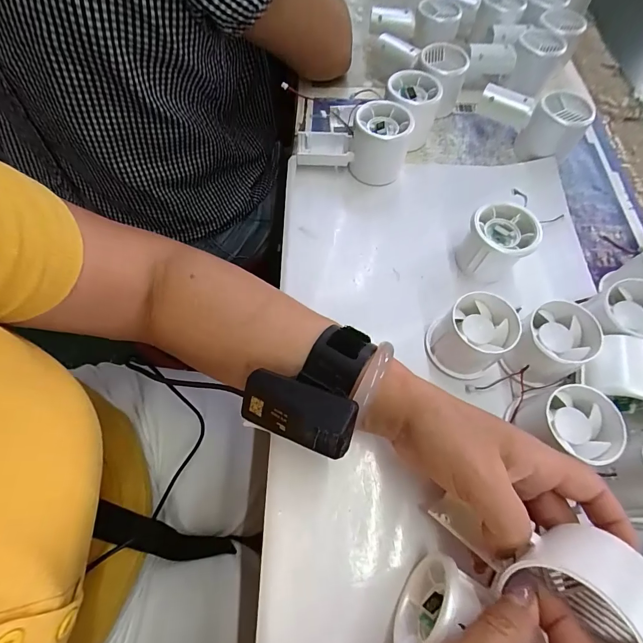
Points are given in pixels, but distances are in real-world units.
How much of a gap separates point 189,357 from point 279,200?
44.8cm

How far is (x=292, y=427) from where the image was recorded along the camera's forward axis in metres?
0.206

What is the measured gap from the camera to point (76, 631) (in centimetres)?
27.5

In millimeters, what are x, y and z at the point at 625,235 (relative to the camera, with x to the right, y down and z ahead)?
(309, -88, 368)

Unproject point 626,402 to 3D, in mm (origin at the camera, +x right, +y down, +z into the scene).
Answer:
(219, 58, 260)

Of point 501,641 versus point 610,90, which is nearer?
point 501,641

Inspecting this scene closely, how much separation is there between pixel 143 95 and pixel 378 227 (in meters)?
0.268

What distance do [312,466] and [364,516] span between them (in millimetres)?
49

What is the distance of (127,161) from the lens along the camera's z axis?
1.367 ft

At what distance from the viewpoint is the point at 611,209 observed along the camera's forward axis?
383 mm

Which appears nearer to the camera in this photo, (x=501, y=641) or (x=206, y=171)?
(x=501, y=641)

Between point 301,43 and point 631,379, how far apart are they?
1.484 feet

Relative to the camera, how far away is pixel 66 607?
0.183 meters

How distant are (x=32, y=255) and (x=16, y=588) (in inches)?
6.07

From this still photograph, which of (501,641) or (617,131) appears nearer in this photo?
(501,641)

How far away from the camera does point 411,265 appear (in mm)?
348

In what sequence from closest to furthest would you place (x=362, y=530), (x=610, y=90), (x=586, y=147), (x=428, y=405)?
(x=428, y=405), (x=362, y=530), (x=586, y=147), (x=610, y=90)

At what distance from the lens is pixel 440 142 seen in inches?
16.55

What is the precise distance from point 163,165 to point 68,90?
11.1cm

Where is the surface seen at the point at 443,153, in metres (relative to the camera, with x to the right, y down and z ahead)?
(0.140, -0.192, 0.415)

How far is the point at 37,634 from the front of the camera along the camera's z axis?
0.556ft

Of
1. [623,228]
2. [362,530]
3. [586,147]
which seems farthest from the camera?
[586,147]

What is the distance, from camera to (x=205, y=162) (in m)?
0.473
